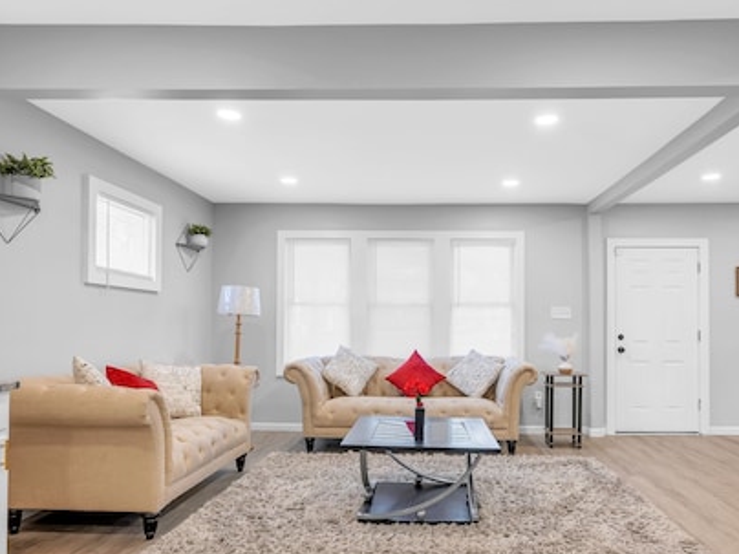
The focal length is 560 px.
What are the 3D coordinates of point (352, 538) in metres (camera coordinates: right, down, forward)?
(-0.09, 1.37, 2.83)

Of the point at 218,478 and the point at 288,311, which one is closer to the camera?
the point at 218,478

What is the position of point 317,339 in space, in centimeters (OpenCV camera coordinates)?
(-56, 71, 623)

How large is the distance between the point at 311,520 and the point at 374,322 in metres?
3.19

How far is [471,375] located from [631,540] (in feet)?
8.87

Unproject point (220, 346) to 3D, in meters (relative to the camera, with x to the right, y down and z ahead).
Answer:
(-1.62, 0.79, 6.27)

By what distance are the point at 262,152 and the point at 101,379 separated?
2.05 m

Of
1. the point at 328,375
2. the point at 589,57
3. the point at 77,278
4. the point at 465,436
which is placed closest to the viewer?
the point at 589,57

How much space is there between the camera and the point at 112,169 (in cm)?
457

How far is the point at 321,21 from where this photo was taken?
2599 millimetres

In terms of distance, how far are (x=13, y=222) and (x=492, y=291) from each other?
4.30 m

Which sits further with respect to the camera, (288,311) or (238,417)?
(288,311)

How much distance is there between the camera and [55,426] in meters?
3.08

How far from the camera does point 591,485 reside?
12.2 ft

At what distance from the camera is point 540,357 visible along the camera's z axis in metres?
5.89

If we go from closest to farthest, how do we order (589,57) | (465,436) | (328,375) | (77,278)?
(589,57)
(465,436)
(77,278)
(328,375)

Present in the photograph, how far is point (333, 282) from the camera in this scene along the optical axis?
6273 mm

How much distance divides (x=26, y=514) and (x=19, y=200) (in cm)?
188

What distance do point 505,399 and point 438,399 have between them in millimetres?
638

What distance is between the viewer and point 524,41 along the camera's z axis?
2519 mm

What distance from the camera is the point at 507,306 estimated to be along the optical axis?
6020mm

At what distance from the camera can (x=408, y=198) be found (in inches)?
233

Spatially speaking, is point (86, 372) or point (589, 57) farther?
point (86, 372)
